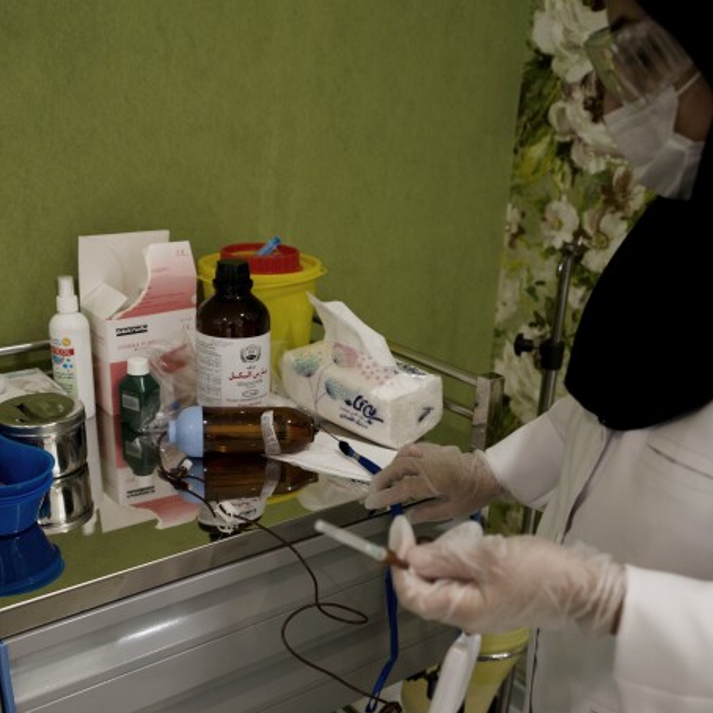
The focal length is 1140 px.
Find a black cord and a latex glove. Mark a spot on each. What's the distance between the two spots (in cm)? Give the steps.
Black cord: at (318, 603), depth ≈ 121.0 cm
Latex glove: at (509, 583), depth ≈ 91.8 cm
Offset in the image plane ≈ 15.7 cm
Depth offset = 121.0 - 91.8 = 29.2 cm
Total distance = √(offset in the image plane² + depth offset²) = √(15.7² + 29.2²) = 33.2 cm
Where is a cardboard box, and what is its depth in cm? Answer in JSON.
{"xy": [134, 302], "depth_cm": 130.9}
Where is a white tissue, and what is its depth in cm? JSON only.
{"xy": [360, 380], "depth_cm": 130.1}
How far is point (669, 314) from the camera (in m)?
0.928
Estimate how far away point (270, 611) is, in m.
1.176
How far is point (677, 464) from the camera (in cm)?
93.5
